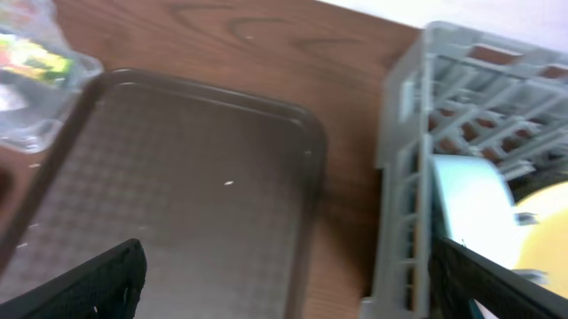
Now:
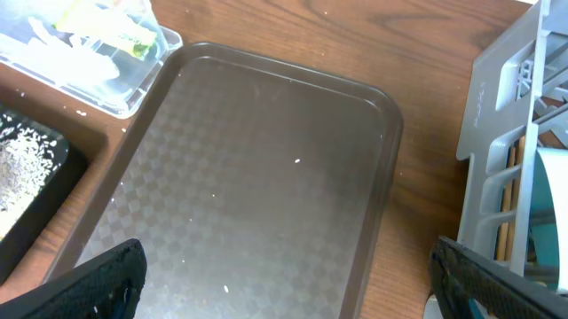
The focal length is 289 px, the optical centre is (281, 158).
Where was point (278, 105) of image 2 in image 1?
[206, 128]
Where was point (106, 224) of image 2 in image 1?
[13, 274]
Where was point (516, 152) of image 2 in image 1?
[416, 160]
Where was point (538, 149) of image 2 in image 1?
[431, 156]
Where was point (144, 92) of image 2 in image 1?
[59, 123]
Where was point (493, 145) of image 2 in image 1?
[401, 155]
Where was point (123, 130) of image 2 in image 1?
[35, 166]
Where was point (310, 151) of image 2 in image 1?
[240, 174]
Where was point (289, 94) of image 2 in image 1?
[217, 117]
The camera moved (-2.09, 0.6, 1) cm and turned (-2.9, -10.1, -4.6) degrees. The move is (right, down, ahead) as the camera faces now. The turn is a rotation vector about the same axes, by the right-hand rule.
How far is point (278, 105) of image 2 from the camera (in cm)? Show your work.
In image 1: (206, 128)
Lens distortion: small
Corrected for the turn = (206, 128) rotated by (2.9, 10.1, 4.6) degrees = (261, 110)
Shift in x = 261 - 278 = -17 px
Pixels from centre = 261 - 281 = -20 px
Depth = (focal length × move right - pixels from centre × move ahead) / shift = (289 × (-2.09) - (-20) × 1) / (-17) = (-604.01 - (-20)) / (-17) = -584.01 / (-17) = 34.4 cm
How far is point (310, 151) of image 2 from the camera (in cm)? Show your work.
In image 1: (240, 174)
Lens distortion: small
Corrected for the turn = (240, 174) rotated by (2.9, 10.1, 4.6) degrees = (291, 158)
Shift in x = 291 - 310 = -19 px
Pixels from centre = 291 - 281 = 10 px
Depth = (focal length × move right - pixels from centre × move ahead) / shift = (289 × (-2.09) - 10 × 1) / (-19) = (-604.01 - 10) / (-19) = -614.01 / (-19) = 32.3 cm
